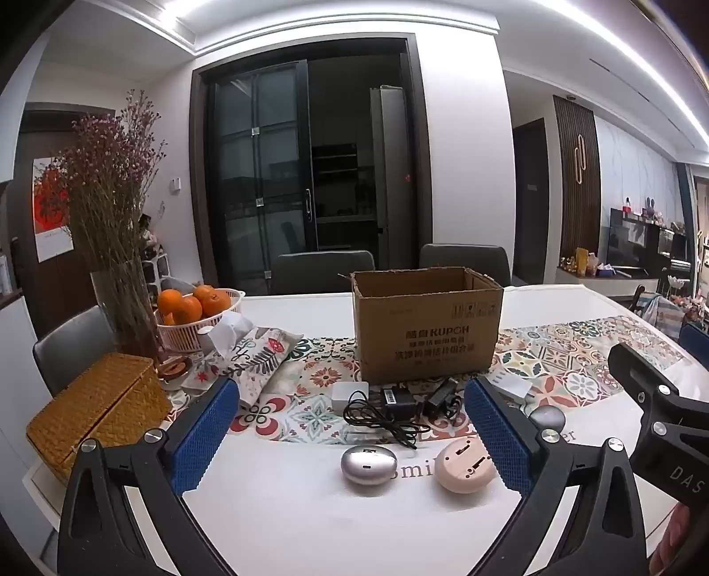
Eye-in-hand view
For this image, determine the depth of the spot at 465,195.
1473mm
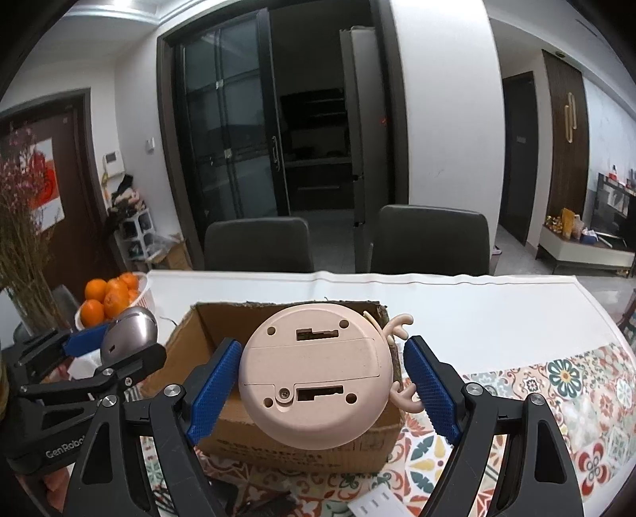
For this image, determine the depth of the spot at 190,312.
266mm
